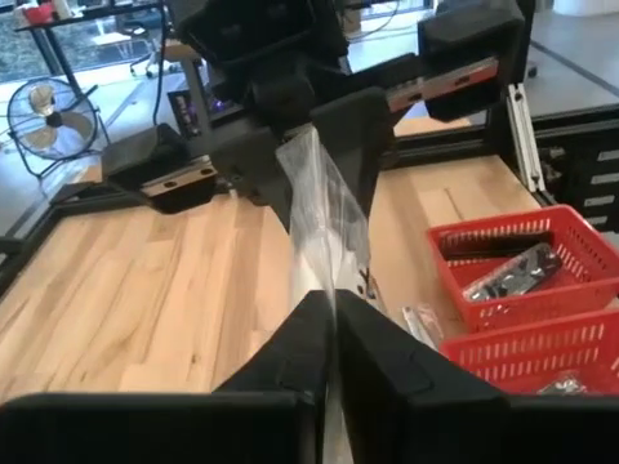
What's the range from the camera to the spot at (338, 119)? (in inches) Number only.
6.4
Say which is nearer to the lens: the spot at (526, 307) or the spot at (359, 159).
spot at (359, 159)
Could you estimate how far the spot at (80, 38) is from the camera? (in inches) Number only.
156.3
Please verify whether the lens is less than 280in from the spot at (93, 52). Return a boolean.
True
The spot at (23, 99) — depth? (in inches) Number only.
116.8
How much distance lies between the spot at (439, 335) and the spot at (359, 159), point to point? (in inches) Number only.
11.2
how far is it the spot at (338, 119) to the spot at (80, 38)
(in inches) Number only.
188.3
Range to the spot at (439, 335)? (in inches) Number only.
15.9
